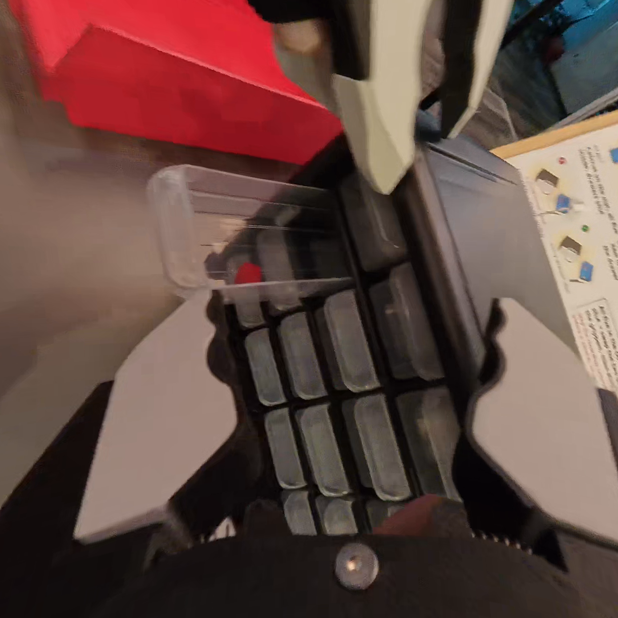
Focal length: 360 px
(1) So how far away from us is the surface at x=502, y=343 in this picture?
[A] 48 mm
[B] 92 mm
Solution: B
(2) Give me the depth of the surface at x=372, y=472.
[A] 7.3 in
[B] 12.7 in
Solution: A
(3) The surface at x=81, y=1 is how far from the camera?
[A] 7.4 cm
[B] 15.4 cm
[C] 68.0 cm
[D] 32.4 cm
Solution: D
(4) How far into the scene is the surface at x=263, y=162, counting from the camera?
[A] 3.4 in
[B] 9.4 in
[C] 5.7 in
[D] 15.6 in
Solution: D
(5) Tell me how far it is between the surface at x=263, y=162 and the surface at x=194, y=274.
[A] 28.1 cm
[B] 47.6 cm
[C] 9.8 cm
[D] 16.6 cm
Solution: A
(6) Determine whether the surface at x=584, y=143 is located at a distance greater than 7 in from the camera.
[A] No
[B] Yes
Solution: B
